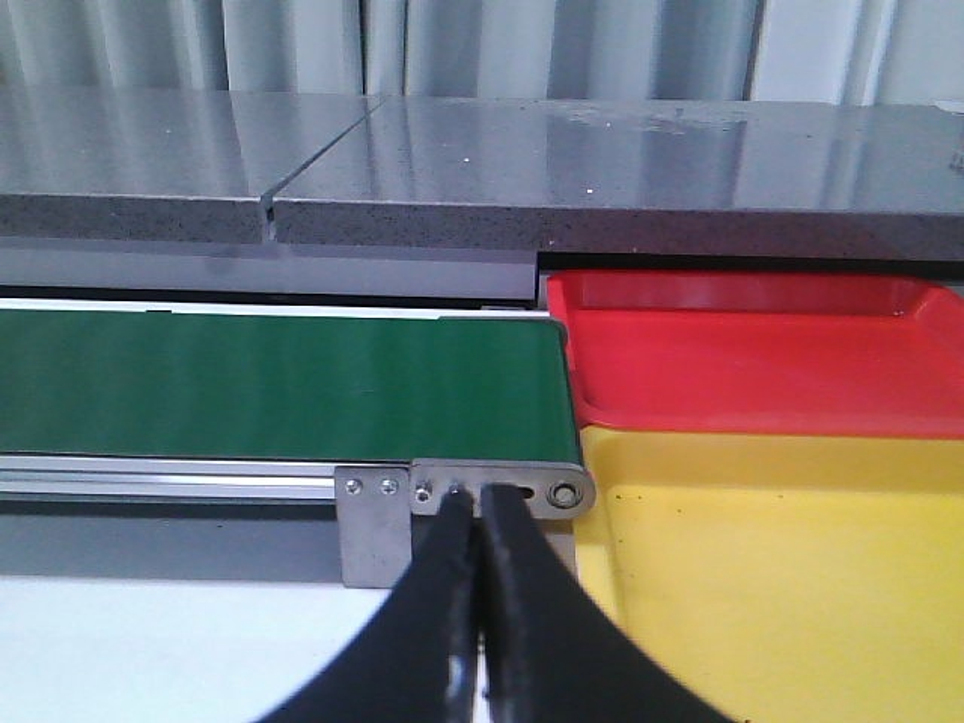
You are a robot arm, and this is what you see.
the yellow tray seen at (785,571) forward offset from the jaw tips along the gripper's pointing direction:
8.0 in
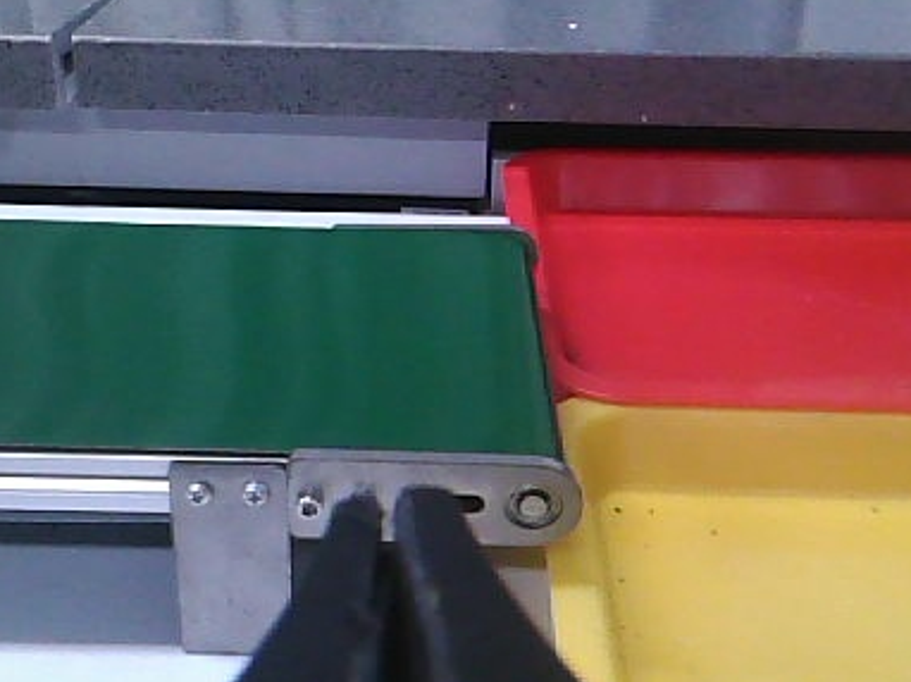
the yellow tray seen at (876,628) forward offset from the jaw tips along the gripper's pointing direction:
7.9 in
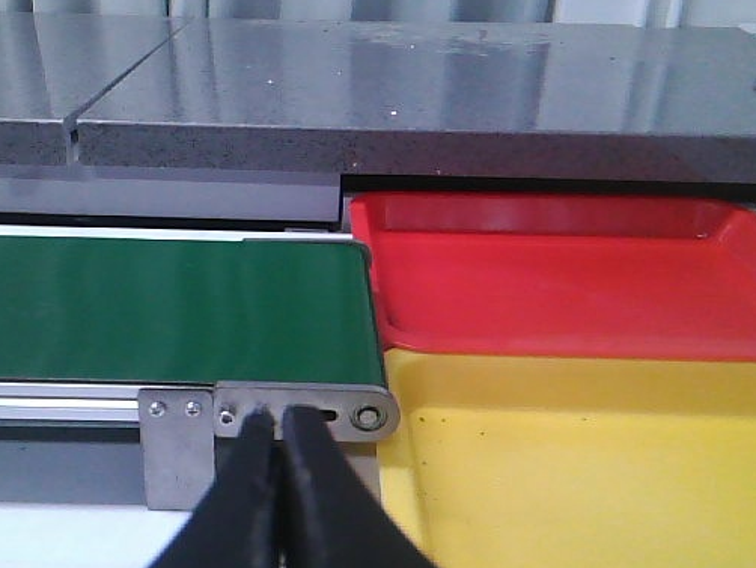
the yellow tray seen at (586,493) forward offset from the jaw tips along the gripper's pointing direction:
7.9 in
